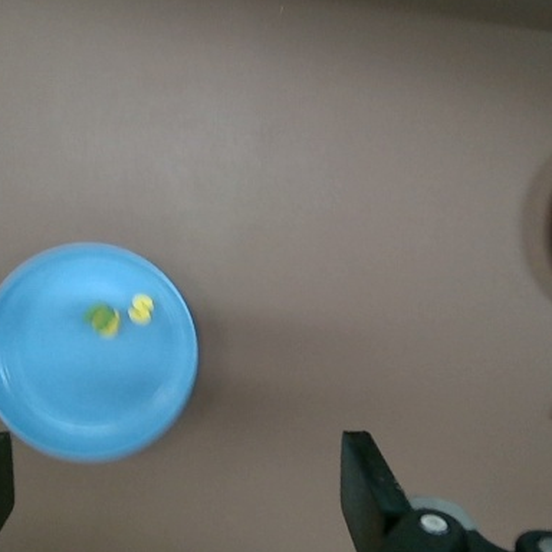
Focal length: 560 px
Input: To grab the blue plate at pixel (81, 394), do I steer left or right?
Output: left
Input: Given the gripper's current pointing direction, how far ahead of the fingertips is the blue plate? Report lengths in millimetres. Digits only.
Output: 352
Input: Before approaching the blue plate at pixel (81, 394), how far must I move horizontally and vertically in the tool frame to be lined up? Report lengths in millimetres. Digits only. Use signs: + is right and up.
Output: [-116, -123]
